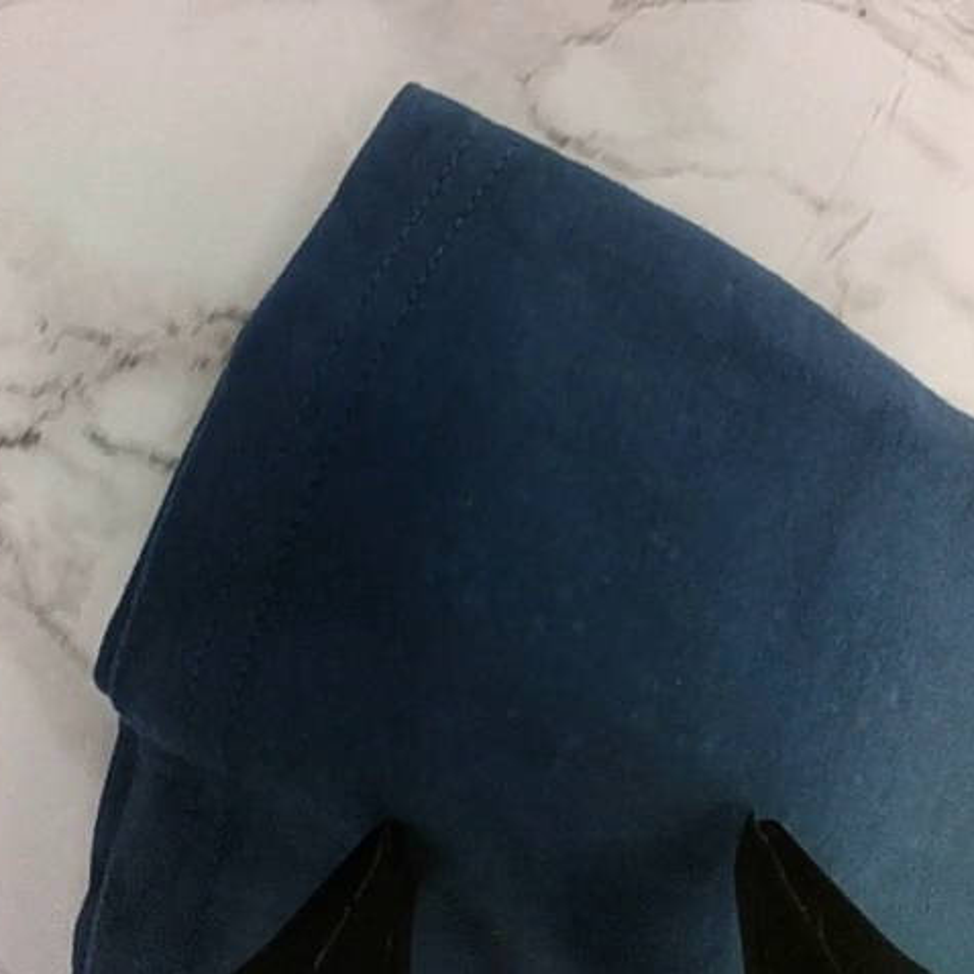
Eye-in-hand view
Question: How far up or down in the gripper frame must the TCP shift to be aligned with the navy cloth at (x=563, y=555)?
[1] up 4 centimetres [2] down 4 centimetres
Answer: [1] up 4 centimetres

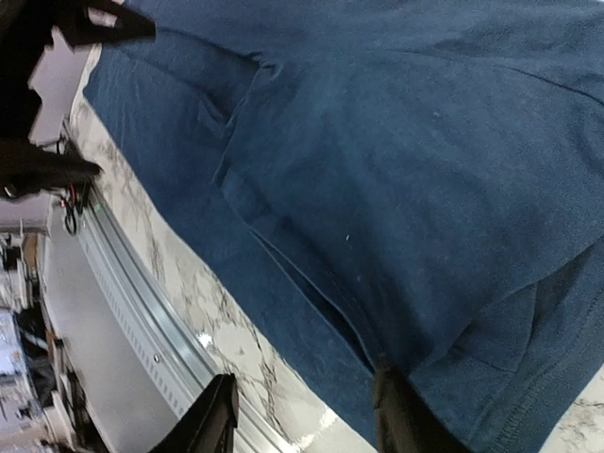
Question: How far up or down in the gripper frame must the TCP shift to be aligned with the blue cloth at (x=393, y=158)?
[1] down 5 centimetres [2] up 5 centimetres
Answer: [2] up 5 centimetres

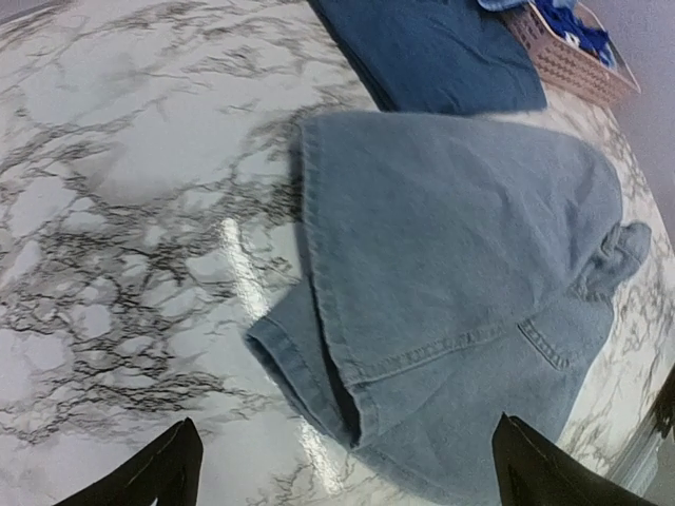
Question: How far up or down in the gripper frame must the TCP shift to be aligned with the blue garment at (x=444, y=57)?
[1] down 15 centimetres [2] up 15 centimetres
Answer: [2] up 15 centimetres

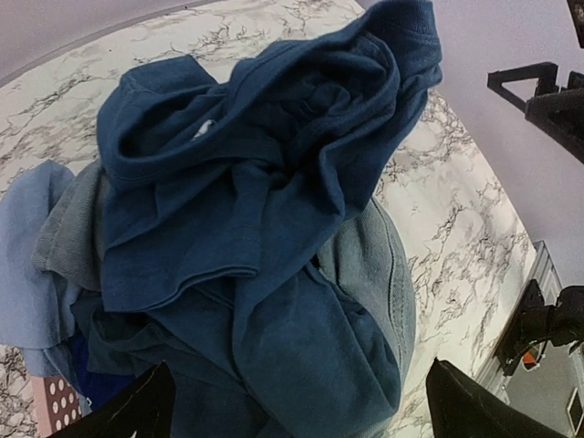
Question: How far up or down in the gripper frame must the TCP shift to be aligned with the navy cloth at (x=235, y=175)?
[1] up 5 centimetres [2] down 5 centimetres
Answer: [1] up 5 centimetres

